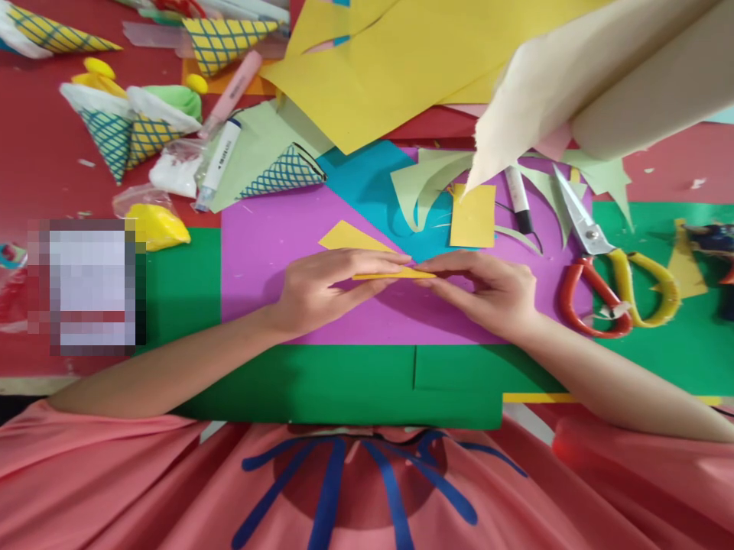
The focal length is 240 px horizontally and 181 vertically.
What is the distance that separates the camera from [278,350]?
232 millimetres

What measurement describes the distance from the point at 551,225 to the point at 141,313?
1.398 ft

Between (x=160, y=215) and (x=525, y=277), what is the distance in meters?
0.31

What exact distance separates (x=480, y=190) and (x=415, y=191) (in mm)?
69

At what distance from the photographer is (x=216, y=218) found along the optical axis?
0.25 meters

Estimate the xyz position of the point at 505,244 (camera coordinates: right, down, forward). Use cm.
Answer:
(13.9, -4.0, 23.8)

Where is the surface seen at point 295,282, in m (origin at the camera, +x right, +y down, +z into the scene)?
(-0.048, 0.006, 0.159)

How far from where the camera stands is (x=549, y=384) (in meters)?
0.24

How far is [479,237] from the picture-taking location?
234 millimetres

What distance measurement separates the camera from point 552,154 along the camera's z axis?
0.795 feet

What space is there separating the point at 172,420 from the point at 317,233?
0.863 feet

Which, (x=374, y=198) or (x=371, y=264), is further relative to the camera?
(x=374, y=198)

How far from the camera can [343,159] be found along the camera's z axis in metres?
0.24

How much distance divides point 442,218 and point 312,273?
0.16m

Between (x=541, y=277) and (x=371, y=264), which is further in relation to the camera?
(x=541, y=277)

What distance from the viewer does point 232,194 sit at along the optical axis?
0.25 m

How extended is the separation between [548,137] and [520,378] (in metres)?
0.32

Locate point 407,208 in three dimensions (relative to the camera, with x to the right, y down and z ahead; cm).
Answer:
(3.7, -8.1, 21.9)

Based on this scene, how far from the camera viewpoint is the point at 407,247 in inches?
9.43

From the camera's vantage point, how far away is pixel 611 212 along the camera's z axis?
24.2cm
